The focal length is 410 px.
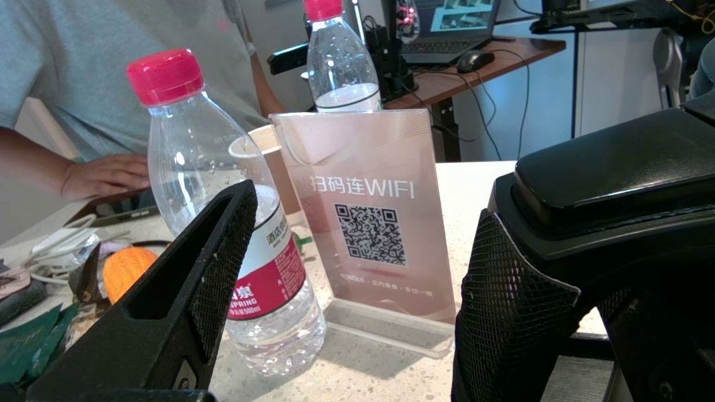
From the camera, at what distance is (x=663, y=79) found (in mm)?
1067

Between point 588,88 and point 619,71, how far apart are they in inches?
4.33

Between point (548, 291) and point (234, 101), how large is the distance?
2.590 ft

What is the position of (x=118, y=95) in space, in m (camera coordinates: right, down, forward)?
(-0.379, -0.166, 0.670)

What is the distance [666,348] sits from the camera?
7.1 centimetres

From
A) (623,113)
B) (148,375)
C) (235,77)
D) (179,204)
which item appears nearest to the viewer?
(148,375)

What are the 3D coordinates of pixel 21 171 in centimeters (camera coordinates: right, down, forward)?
(-51.8, -4.5, 65.3)

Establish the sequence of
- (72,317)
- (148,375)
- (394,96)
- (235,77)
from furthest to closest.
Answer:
(394,96) > (235,77) > (72,317) > (148,375)

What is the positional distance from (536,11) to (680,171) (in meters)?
1.353

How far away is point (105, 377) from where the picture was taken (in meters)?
0.067

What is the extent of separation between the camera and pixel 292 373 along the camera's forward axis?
10.88 inches

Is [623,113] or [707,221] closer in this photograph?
[707,221]

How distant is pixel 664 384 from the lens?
0.070 metres

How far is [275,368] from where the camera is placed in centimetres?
27.2

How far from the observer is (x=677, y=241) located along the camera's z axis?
0.229 ft

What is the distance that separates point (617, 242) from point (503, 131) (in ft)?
5.628

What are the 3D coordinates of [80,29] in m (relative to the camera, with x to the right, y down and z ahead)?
(-0.407, -0.252, 0.626)

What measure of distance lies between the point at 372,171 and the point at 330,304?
135 millimetres

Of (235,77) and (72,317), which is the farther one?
(235,77)

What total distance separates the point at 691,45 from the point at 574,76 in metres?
0.481

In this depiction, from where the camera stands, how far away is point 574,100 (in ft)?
4.925

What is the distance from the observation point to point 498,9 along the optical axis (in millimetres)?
1187

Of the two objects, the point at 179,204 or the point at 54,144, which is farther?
the point at 54,144
